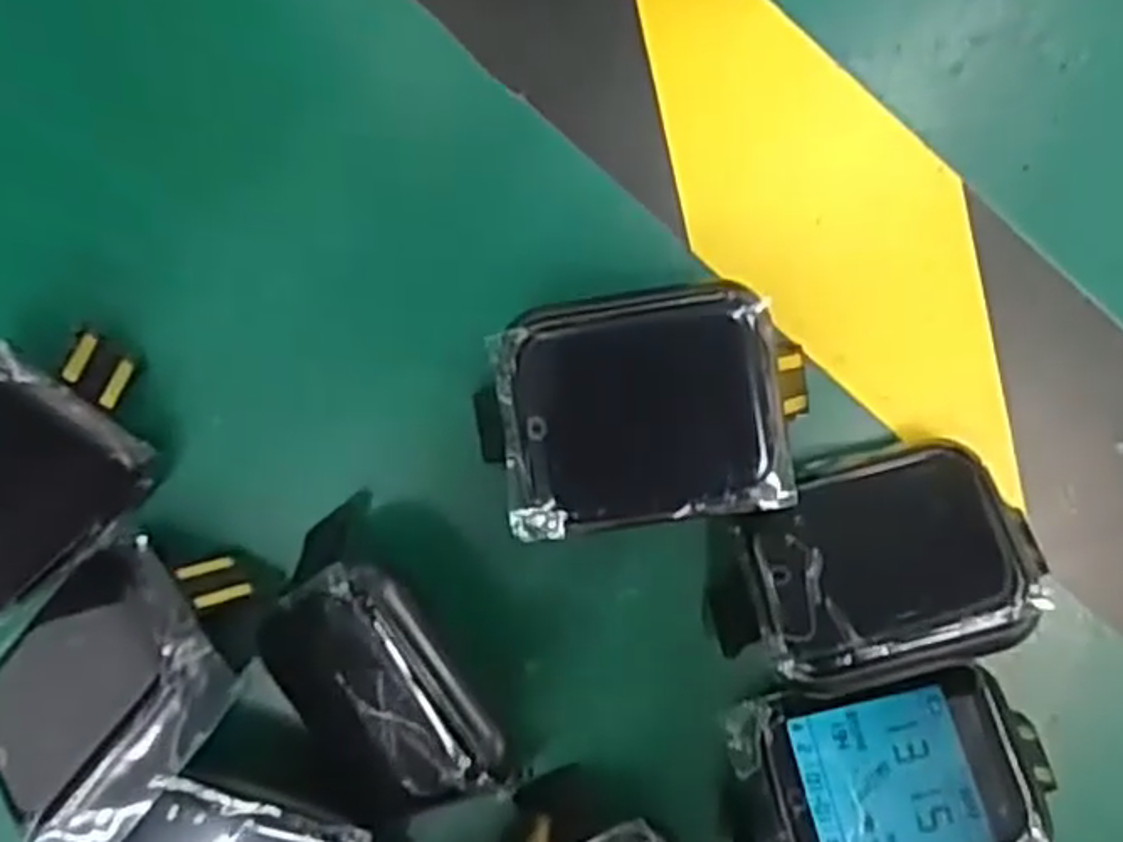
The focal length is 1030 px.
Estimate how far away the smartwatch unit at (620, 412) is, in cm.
16.6
